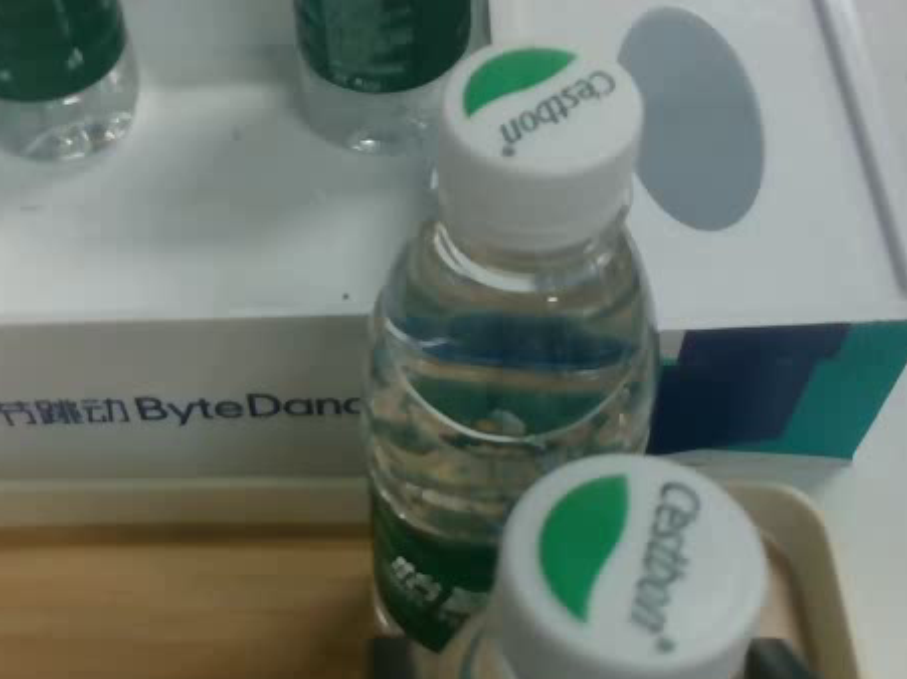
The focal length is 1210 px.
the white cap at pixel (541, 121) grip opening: 1.2 inches
